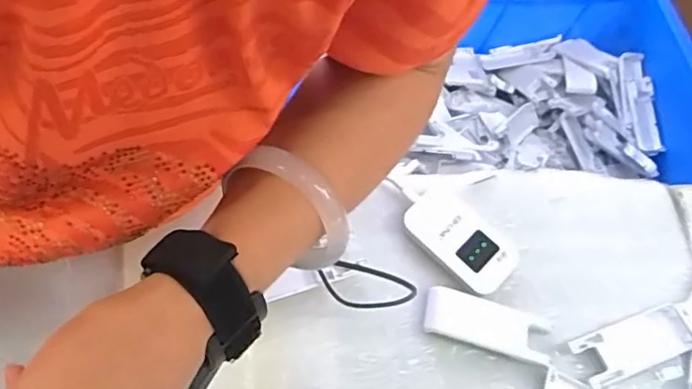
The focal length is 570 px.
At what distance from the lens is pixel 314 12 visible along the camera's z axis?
0.195 meters

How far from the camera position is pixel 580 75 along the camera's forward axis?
879mm

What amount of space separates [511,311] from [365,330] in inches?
4.85

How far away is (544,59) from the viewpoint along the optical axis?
89.2 centimetres

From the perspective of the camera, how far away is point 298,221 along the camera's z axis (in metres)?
0.261

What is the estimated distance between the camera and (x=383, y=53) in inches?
9.47

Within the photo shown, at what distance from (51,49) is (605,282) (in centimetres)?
51.4

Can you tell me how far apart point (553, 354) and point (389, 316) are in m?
0.137

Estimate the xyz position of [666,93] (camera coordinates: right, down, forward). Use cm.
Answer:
(42.4, -13.7, 84.5)

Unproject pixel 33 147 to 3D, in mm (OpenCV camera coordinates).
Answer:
(-120, -18, 201)

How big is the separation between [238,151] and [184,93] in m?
0.037

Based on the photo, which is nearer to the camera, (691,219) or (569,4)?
(691,219)

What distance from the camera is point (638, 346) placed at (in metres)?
0.523

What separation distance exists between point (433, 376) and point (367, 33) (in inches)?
13.04

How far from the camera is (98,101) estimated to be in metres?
0.204

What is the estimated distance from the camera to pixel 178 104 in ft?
0.731

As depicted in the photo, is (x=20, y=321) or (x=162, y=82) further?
(x=20, y=321)

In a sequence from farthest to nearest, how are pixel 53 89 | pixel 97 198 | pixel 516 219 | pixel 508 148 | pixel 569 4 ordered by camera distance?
pixel 569 4 > pixel 508 148 > pixel 516 219 > pixel 97 198 > pixel 53 89

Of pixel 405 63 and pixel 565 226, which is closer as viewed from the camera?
pixel 405 63

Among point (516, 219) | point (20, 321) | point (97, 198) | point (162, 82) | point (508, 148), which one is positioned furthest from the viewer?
point (508, 148)

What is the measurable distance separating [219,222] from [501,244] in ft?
1.088

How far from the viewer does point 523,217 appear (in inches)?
22.14

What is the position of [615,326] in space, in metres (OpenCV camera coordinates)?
(0.223, 0.111, 0.528)
